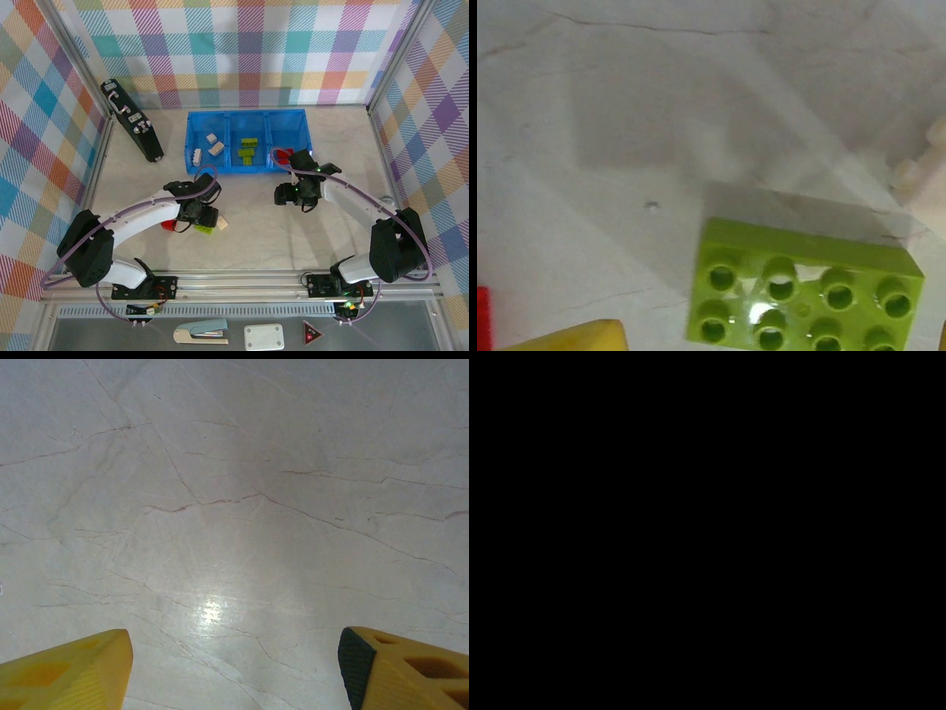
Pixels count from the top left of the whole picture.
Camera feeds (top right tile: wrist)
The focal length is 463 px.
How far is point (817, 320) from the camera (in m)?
0.131
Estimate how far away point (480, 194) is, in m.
0.141
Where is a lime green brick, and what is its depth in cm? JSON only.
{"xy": [806, 296], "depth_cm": 12.9}
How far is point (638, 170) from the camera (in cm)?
14.0
